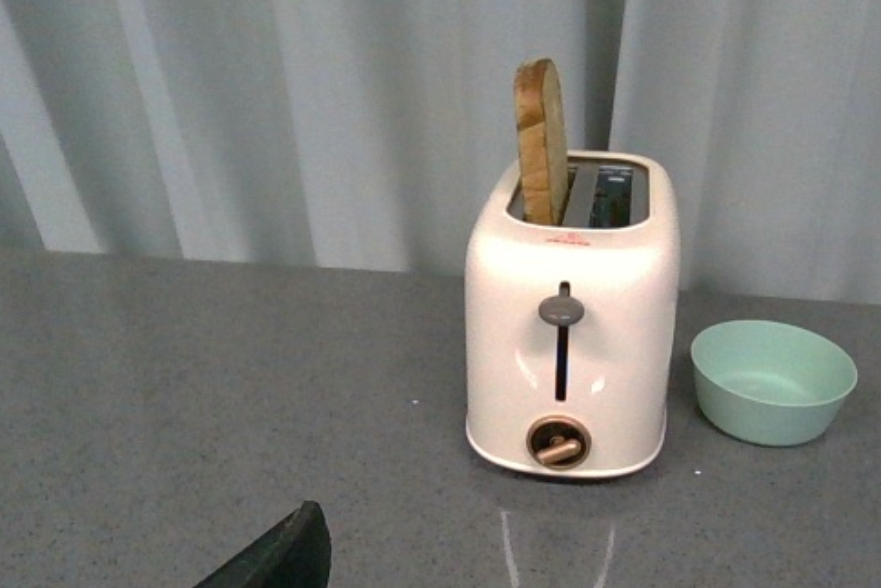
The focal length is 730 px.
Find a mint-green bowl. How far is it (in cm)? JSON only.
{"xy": [772, 383], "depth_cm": 58.4}
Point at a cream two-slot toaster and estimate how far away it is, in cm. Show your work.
Location: (570, 301)
Opposite edges: (466, 314), (674, 314)
Size in pixels = 674 − 466 = 208 px
Physical size ≈ 12.0 cm
Distance from the camera = focal length × physical size / size in pixels = 730 × 12.0 / 208 = 42.1 cm
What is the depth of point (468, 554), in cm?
42.7
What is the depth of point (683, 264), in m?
0.742
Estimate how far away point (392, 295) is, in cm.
72.7
